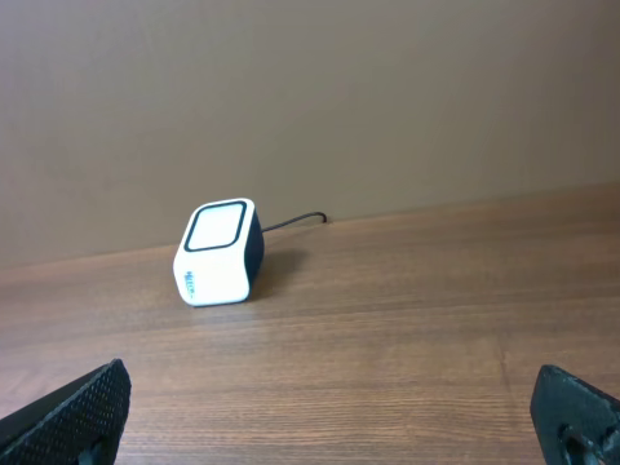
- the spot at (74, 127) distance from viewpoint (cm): 64.9
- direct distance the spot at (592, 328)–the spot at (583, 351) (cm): 3.1
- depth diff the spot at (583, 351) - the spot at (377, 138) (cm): -26.7
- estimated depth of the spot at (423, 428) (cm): 29.1
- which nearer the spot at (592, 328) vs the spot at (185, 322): spot at (592, 328)
